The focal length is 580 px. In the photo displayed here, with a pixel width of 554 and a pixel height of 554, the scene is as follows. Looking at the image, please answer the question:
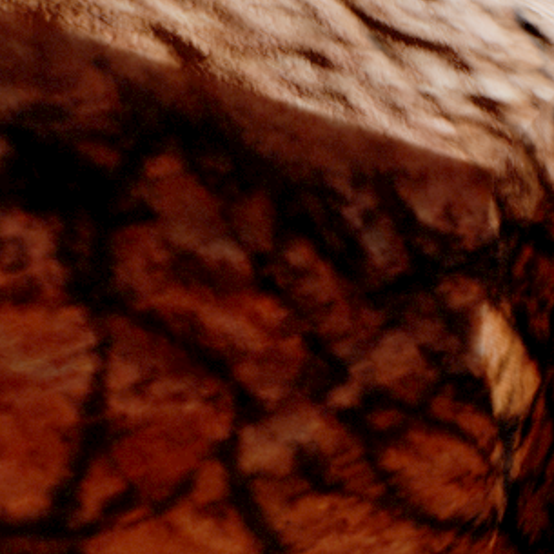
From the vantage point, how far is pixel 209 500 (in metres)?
2.83

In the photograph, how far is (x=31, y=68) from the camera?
2.80 metres

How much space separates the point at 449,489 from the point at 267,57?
256cm

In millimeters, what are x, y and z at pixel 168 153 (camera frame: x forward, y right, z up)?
(2912, -514, 582)

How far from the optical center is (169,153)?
2914 mm

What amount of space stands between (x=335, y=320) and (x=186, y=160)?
1096 millimetres

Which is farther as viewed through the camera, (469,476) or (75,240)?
(469,476)

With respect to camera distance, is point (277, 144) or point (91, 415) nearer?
point (91, 415)

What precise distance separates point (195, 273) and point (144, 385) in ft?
1.96

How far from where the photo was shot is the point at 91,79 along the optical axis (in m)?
2.85

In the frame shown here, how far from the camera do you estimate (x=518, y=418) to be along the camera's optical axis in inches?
138

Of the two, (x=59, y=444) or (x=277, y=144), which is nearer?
(x=59, y=444)

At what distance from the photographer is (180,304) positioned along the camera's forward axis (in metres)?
2.88

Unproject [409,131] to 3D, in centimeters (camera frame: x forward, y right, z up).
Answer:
(325, 75, 79)

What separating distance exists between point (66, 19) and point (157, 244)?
43.4 inches

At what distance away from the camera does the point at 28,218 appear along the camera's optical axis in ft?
9.04

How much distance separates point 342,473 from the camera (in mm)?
2944

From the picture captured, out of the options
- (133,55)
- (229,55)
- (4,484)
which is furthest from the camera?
(229,55)

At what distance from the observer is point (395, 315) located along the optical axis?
3.11m

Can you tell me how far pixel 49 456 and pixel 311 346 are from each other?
1347 mm

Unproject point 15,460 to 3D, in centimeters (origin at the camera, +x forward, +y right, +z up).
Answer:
(268, -118, -84)

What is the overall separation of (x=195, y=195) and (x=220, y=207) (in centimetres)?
14

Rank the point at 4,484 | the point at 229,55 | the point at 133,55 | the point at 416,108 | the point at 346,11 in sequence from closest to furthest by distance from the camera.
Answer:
the point at 4,484 < the point at 133,55 < the point at 229,55 < the point at 416,108 < the point at 346,11
